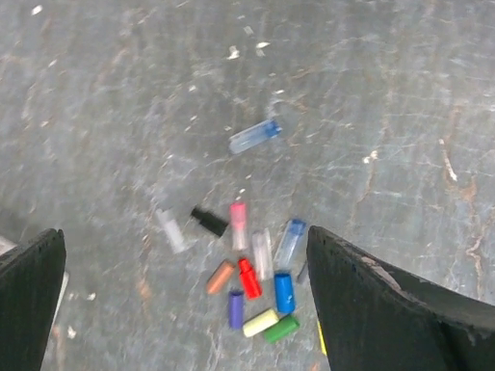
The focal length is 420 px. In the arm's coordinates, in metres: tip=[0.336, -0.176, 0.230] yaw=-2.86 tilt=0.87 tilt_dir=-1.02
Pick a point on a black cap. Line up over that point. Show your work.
Black cap: at (215, 225)
Going straight down, the gripper lands at: (264, 190)
Gap right in the image ≈ -0.042 m
Gap up in the image ≈ -0.030 m
Image right, in the arm's axes = (cos(yaw), sin(yaw)) = (cos(-2.86), sin(-2.86)) = (-0.961, -0.278)
Image up, in the arm's axes = (-sin(yaw), cos(yaw)) = (0.278, -0.961)
Move = gap right × image right + gap up × image up = -0.042 × (-0.961, -0.278) + (-0.030) × (0.278, -0.961) = (0.032, 0.041) m
New position = tip + move = (0.336, -0.176) + (0.032, 0.041) = (0.368, -0.135) m
Distance to move = √(0.032² + 0.041²) = 0.052 m
Lined up before the move (within 0.02 m)? 0.052 ≥ 0.02, so no
